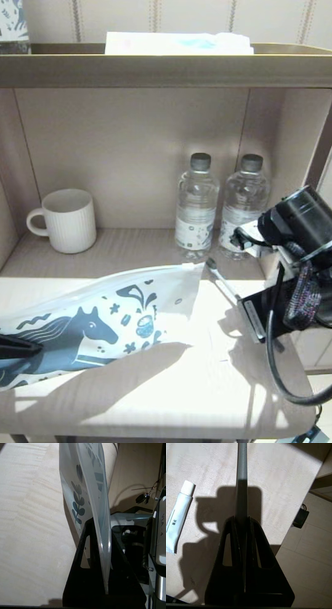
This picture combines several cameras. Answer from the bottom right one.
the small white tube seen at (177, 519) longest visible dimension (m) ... 0.073
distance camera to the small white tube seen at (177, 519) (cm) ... 13.9
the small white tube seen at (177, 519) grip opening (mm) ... 15
